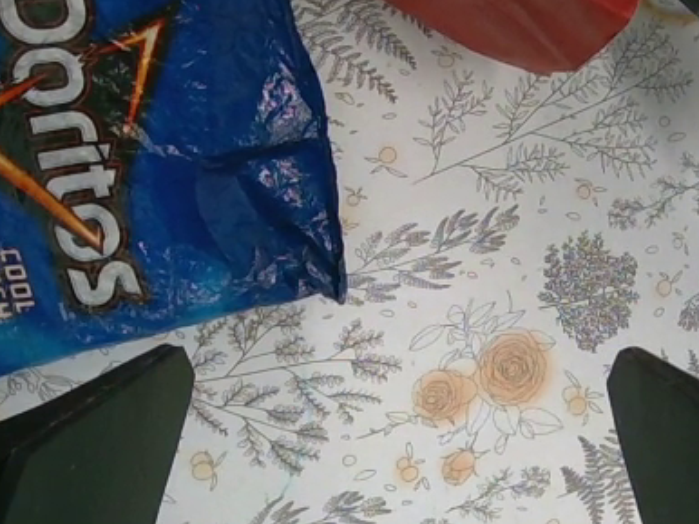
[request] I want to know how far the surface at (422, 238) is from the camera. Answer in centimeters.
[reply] Roughly 34.9cm from the viewpoint.
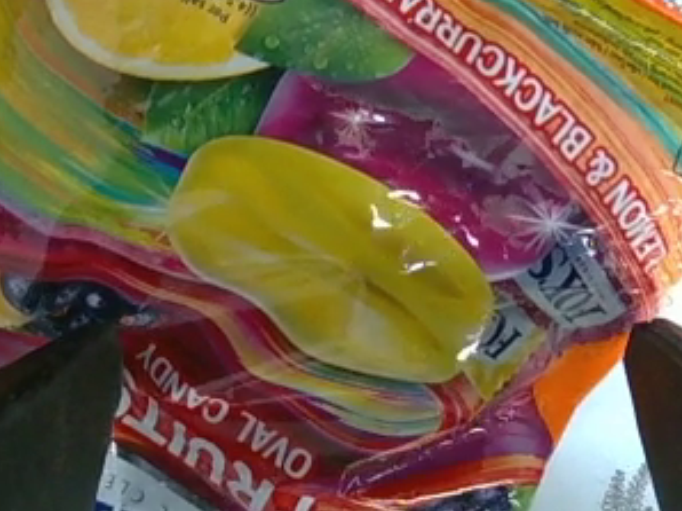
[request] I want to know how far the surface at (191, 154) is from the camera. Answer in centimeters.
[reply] Roughly 12.3cm from the viewpoint.
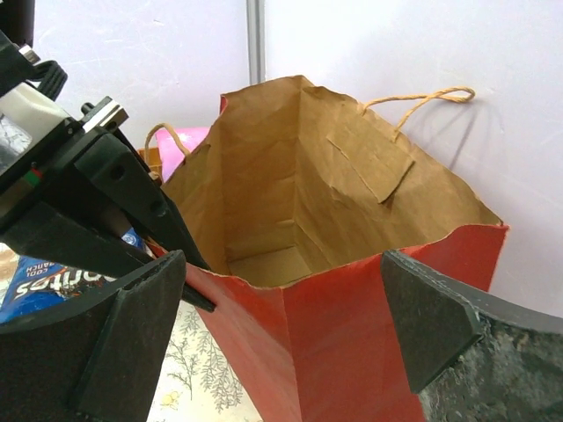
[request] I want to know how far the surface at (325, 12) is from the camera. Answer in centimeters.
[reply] Roughly 47.4cm from the viewpoint.
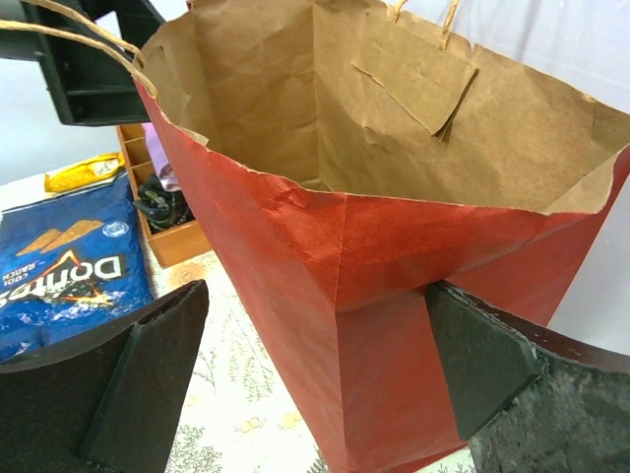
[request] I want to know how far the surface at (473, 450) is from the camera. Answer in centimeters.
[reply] Roughly 10.6cm from the viewpoint.
